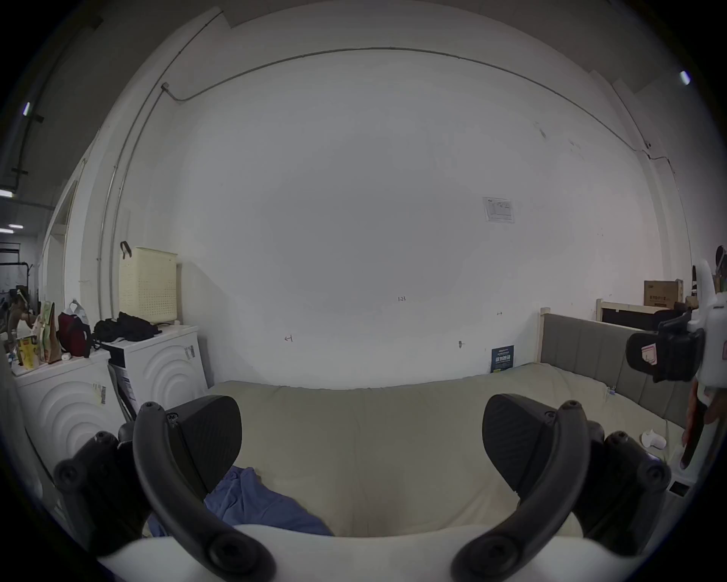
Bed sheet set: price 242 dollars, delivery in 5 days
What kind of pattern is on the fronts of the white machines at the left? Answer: Curved, concentric rings
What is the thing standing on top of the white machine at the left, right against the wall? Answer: It is a cream-coloured basket, like a laundry hamper.
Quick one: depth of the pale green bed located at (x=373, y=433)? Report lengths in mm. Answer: 683
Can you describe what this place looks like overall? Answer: It is a dim room with a large, mostly bare white wall and a wide bed covered in a pale greenish-beige sheet. White appliances with bags and other items piled on top stand at the left, and a grey padded headboard is at the right. Black gripper parts fill the lower foreground.
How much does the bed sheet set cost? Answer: 242 dollars
